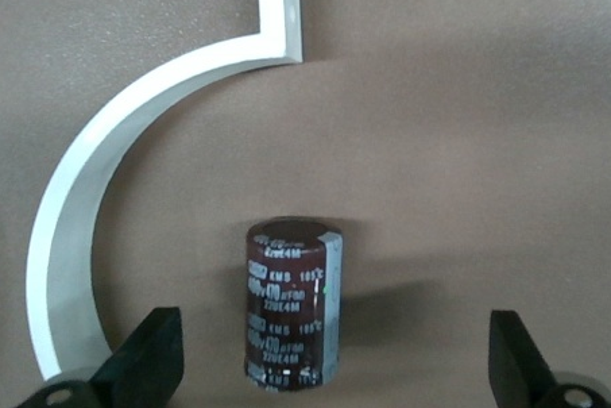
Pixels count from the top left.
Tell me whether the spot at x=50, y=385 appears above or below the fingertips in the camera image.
Below.
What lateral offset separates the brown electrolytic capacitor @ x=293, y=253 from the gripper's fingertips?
11 millimetres to the left.
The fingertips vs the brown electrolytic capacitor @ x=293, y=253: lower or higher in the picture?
Lower.
